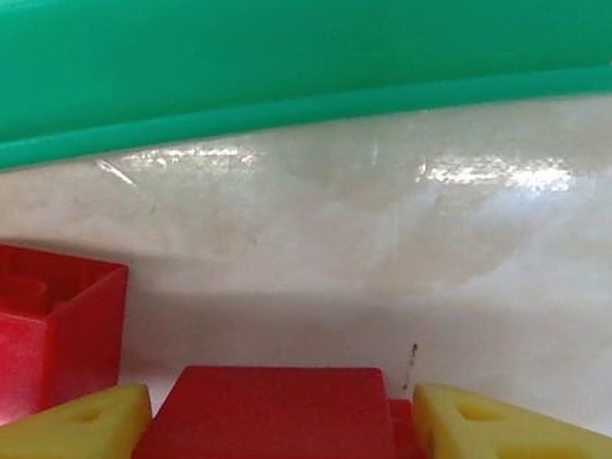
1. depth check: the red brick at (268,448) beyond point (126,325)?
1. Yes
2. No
2.
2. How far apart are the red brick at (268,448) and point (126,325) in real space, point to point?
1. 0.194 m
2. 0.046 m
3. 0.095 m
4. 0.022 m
2.
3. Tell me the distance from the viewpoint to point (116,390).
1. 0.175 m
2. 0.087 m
2.
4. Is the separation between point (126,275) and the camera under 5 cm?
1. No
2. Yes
1.
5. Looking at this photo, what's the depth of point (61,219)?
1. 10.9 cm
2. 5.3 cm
1.
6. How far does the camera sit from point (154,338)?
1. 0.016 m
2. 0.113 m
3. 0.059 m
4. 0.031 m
2.
